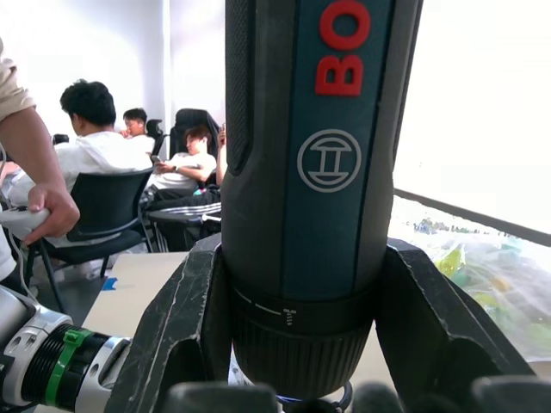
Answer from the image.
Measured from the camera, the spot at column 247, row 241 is 69 mm away.
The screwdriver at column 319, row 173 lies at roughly 61 mm from the camera.
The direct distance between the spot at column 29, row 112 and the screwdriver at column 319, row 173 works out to 792 mm.
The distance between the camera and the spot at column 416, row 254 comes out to 76 mm.
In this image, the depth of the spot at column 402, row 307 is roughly 71 mm.
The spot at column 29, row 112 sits 655 mm from the camera.
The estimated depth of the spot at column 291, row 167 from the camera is 61 mm.
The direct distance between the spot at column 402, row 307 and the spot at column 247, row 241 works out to 36 mm.
